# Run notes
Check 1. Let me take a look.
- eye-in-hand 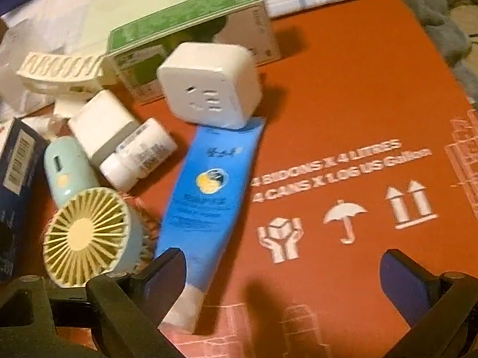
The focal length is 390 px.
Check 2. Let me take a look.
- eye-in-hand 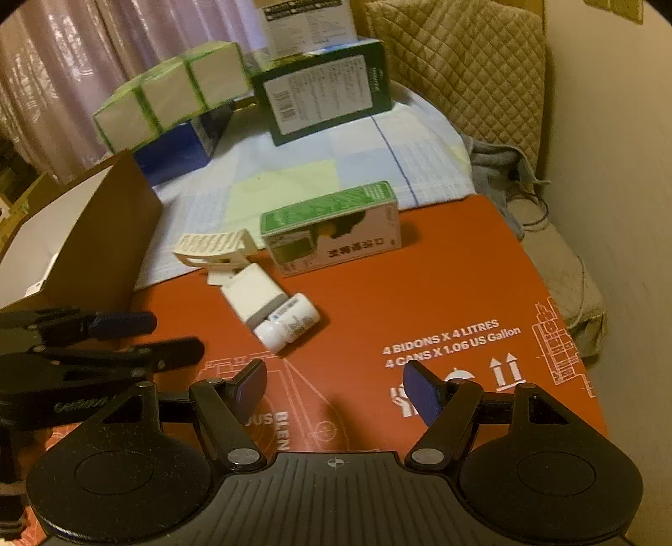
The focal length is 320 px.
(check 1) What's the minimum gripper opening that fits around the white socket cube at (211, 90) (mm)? 68 millimetres
